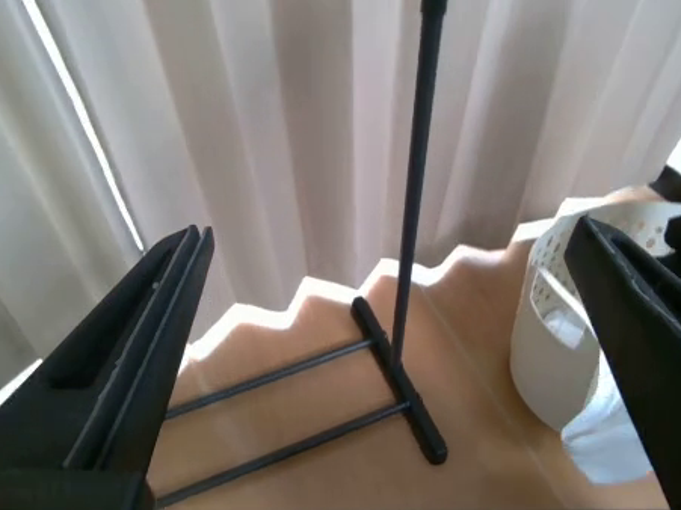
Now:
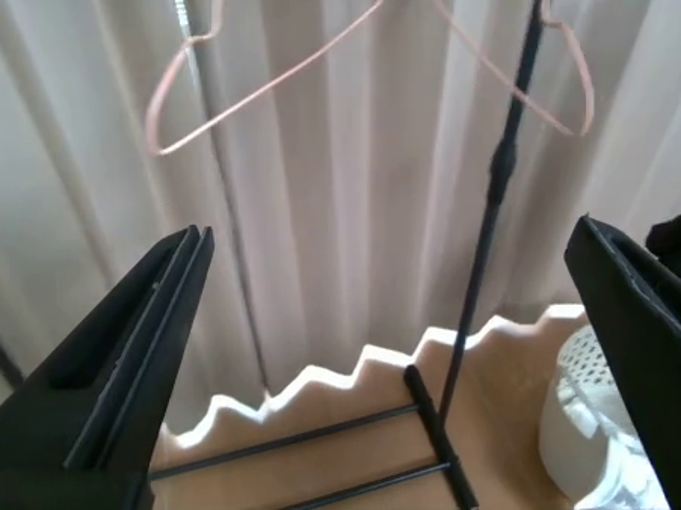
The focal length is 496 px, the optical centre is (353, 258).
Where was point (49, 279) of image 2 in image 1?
out of view
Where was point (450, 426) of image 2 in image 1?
[407, 358]
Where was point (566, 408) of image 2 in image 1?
[544, 319]
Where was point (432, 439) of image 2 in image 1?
[388, 378]
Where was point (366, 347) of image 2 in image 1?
[303, 281]
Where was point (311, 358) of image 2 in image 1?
[238, 298]
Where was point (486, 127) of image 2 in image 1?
out of view
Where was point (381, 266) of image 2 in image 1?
[306, 170]
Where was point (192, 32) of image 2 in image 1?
out of view
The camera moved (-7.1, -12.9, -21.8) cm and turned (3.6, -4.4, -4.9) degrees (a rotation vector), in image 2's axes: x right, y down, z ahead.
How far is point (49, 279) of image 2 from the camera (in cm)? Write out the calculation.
Same point in image 1: out of view, so can't triangulate
Depth by eye ≈ 88.5 cm
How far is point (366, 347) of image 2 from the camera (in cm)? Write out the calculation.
Same point in image 1: (303, 281)
Lens distortion: small
With the camera's turn undone = (303, 281) rotated by (-3.6, 4.4, 4.9) degrees = (338, 309)
Parallax in y = 309 - 347 = -38 px
Pixels from centre = 309 - 258 = 51 px
Depth = (focal length · move down - pixels from centre · move ahead) / parallax = (496 · (-12.9) - 51 · (-21.8)) / (-38) = (-6398.4 - (-1111.8)) / (-38) = -5286.6 / (-38) = 139.1 cm
